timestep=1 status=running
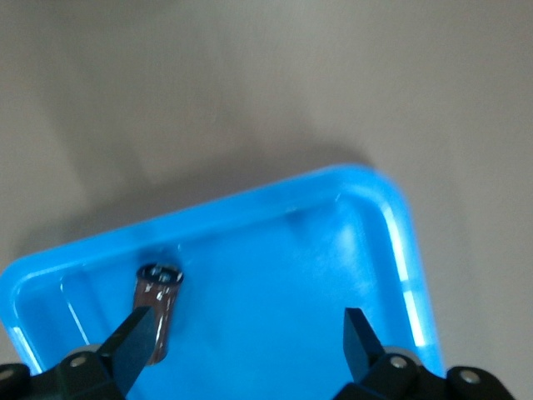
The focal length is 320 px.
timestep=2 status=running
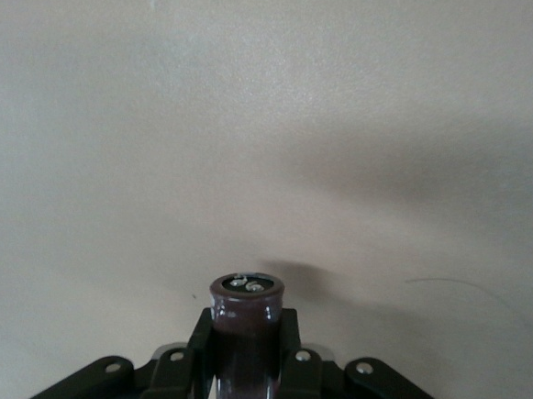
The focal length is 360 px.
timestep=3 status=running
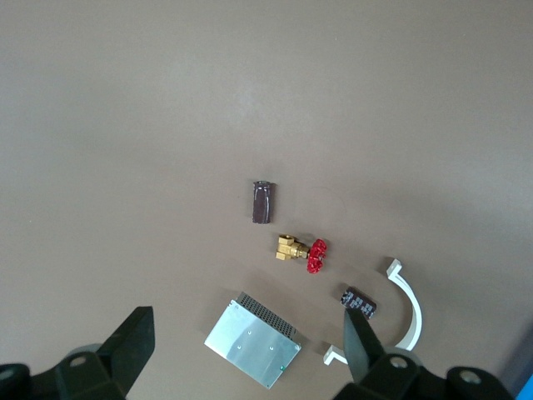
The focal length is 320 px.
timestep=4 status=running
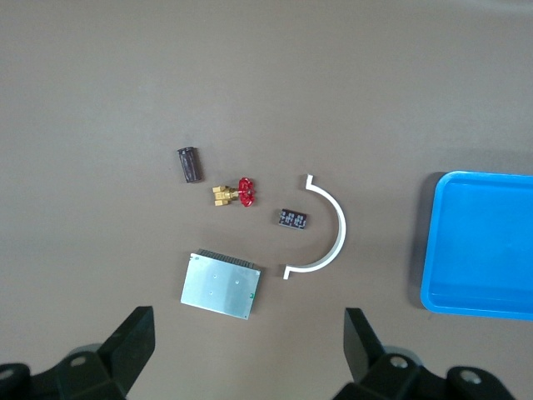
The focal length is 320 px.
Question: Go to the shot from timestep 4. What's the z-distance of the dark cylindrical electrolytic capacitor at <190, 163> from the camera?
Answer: 22.5 inches.

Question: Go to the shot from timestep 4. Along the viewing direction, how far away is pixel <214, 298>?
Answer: 23.3 inches from the camera.

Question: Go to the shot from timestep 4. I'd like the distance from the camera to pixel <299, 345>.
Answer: Around 25.1 inches.

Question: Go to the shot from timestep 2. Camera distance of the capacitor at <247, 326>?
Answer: About 5.4 inches.

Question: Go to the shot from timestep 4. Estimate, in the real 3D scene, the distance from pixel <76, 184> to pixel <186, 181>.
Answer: About 8.6 inches.

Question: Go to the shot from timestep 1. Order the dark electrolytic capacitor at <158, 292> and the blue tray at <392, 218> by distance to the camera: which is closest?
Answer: The blue tray is closest.

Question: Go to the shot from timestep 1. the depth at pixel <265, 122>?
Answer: The depth is 7.8 inches.

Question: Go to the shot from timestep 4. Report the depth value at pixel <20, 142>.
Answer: 23.6 inches from the camera.

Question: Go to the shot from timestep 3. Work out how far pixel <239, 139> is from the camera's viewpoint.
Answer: I'd estimate 19.6 inches.

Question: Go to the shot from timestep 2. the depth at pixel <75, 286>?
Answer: Roughly 8.7 inches.

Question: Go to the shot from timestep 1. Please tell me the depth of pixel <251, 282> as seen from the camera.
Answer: The depth is 8.7 inches.

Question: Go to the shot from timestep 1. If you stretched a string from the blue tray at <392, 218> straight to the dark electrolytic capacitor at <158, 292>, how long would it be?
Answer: Best guess: 5.8 inches.

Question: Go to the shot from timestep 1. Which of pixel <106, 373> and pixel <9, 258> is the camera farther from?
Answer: Pixel <9, 258>, I'd say.

